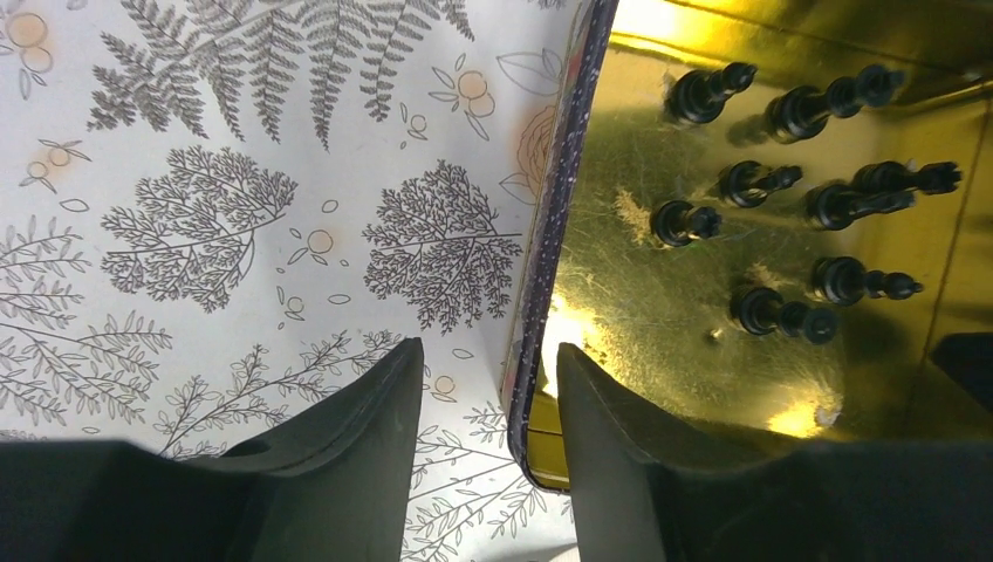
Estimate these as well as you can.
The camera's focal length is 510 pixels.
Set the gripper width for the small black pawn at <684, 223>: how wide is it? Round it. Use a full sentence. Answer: The small black pawn at <684, 223> measures 2 centimeters across.
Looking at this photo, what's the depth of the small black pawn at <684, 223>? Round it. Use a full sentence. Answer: The range from the camera to the small black pawn at <684, 223> is 18 centimeters.
